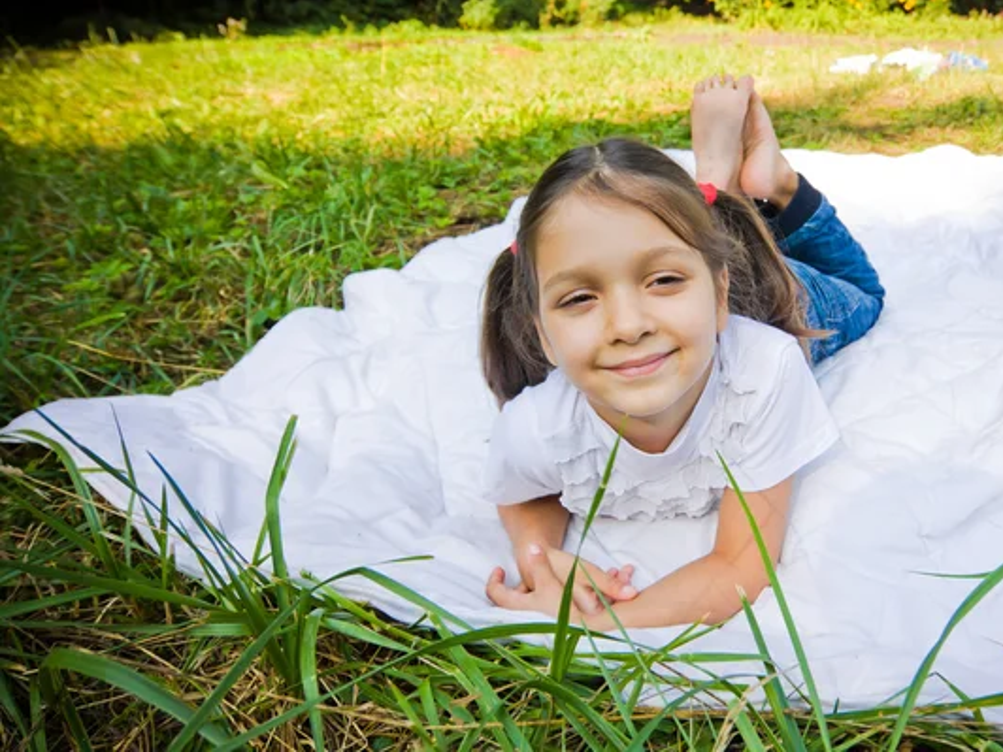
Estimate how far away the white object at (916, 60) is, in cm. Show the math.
Edge pixels: (885, 54), (939, 70)
True size ≈ 11.2 cm
Size in pixels = √((939 − 885)² + (70 − 54)²) = 56 px
Focal length ≈ 1090 px
Distance from the camera = focal length × true size / size in pixels = 1090 × 11.2 / 56 = 218.0 cm
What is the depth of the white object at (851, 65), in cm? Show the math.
Edge pixels: (830, 65), (877, 64)
True size ≈ 9.8 cm
Size in pixels = √((877 − 830)² + (65 − 64)²) = 47 px
Distance from the camera = focal length × true size / size in pixels = 1090 × 9.8 / 47 = 227.3 cm
